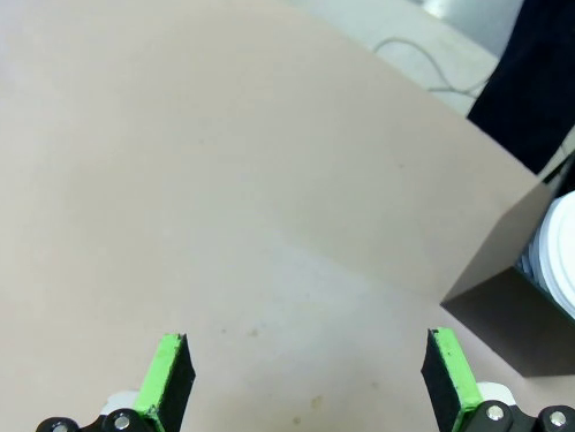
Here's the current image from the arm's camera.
- distance camera the spot at x=423, y=310
a. 238 mm b. 349 mm
- b.
- quick check: the spot at x=437, y=86 or the spot at x=463, y=308 closer to cam?
a. the spot at x=437, y=86 b. the spot at x=463, y=308
- b.
- Given 150 mm, is the spot at x=248, y=425 nearer the camera than that?
a. No b. Yes
- a.
- I want to know how far the spot at x=381, y=213 is from the camera.
a. 85 mm b. 180 mm c. 382 mm
- c.
